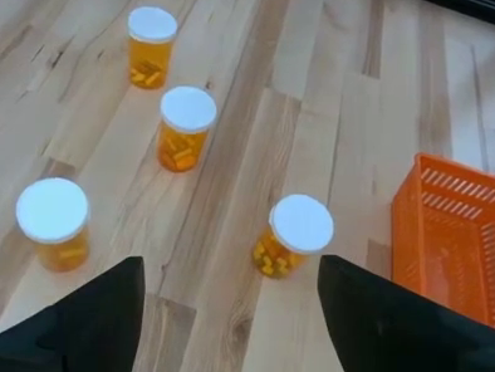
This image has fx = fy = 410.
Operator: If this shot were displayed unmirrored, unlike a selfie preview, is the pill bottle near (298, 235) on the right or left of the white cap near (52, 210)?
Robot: Right.
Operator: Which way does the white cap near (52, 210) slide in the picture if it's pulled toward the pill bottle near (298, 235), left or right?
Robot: Right.
